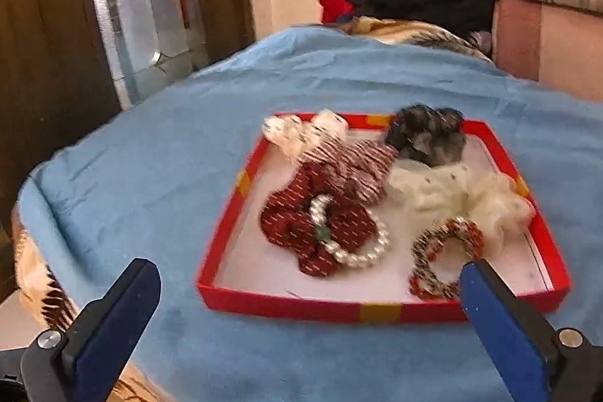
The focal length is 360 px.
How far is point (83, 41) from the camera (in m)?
0.742
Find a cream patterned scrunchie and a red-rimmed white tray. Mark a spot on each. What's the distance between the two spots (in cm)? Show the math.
Cream patterned scrunchie: at (295, 135), depth: about 35.9 cm
Red-rimmed white tray: at (244, 276), depth: about 26.0 cm
Offset across the image: about 12.0 cm
Depth offset = 35.9 - 26.0 = 9.9 cm
Distance = sqrt(offset across the image^2 + depth offset^2) = sqrt(12.0^2 + 9.9^2) = 15.6 cm
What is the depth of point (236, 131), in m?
0.467
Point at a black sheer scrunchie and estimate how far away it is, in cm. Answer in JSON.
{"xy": [427, 135], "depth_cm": 33.4}
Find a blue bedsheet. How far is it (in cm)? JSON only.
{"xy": [122, 185], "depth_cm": 37.8}
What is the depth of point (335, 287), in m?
0.246
